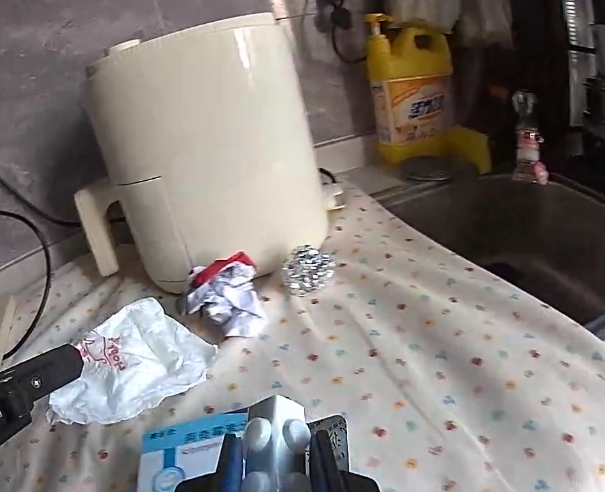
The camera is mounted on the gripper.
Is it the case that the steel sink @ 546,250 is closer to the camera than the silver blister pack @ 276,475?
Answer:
No.
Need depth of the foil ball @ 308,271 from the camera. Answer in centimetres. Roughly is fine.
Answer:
Roughly 37cm.
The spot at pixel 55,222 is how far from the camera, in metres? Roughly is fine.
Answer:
Roughly 0.53m.
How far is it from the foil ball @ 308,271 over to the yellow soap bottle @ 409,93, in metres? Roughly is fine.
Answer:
Roughly 0.37m.
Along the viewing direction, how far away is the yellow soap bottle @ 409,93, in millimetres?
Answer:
Roughly 591mm.
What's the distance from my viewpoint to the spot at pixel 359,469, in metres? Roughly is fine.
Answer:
Roughly 0.22m.
